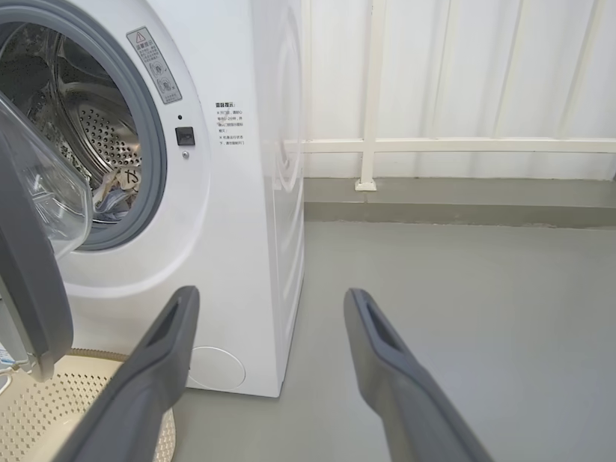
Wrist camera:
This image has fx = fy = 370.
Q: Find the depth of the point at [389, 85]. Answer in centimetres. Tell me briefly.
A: In camera coordinates, the point at [389, 85] has a depth of 111.3 cm.
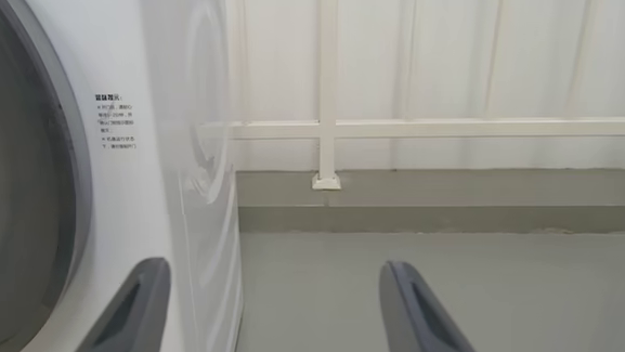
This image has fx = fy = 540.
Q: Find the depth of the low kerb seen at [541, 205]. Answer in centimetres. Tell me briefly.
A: In camera coordinates, the low kerb seen at [541, 205] has a depth of 115.7 cm.
